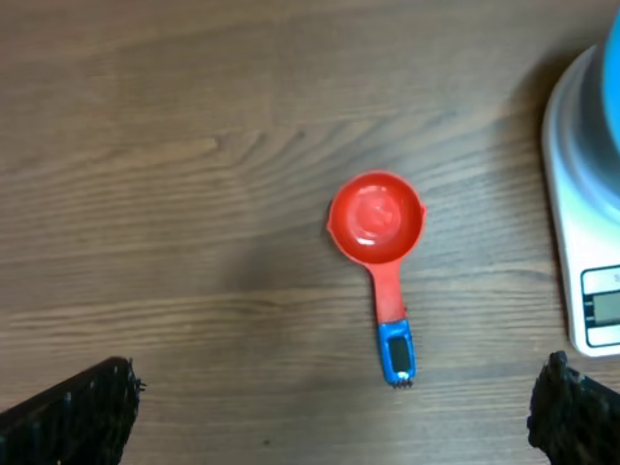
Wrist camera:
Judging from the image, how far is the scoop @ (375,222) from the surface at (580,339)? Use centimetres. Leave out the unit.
16.3

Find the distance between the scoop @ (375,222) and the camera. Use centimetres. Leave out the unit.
30.4

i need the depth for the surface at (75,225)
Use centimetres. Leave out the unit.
34.6

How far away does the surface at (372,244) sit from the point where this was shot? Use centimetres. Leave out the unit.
29.9

